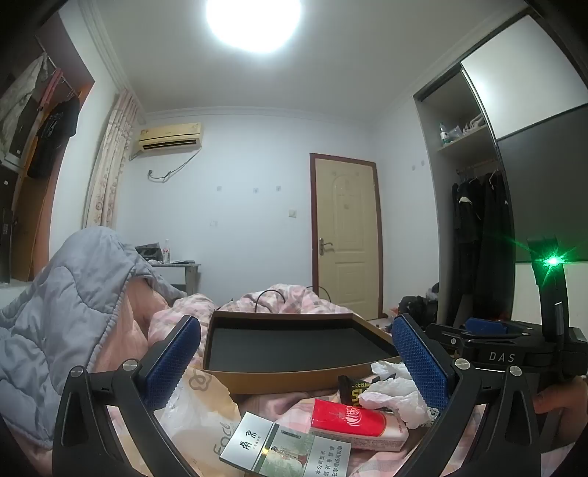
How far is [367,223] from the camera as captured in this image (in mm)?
2633

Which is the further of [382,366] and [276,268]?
[276,268]

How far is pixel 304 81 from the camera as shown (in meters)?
1.900

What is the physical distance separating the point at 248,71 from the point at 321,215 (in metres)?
1.770

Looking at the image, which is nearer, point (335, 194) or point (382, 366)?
point (382, 366)

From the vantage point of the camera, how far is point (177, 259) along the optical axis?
2094 mm

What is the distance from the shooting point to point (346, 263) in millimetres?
2542

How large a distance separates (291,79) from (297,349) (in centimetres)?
244.3

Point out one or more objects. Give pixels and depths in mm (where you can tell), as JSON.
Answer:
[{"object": "beige printed bag", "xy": [198, 414], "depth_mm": 142}, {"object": "crumpled white plastic bag", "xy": [397, 396], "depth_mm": 162}, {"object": "black-and-yellow snack packet", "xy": [353, 391], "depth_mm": 217}, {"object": "red tissue pack", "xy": [353, 422], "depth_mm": 157}, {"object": "brown cardboard tray", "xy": [294, 378], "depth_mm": 243}, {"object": "grey-green cigarette carton", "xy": [290, 451]}]

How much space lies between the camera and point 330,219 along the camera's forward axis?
2.521 meters

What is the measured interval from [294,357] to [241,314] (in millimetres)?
154

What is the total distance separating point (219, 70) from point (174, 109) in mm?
860

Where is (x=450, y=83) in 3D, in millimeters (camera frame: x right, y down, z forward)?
(991, -1063, 899)

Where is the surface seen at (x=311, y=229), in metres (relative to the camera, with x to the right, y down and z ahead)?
(0.171, -0.208, 2.470)

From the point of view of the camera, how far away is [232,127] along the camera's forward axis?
229.9cm

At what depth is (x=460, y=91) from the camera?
0.916m

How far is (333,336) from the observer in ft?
1.433

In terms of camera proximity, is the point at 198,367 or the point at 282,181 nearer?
the point at 198,367
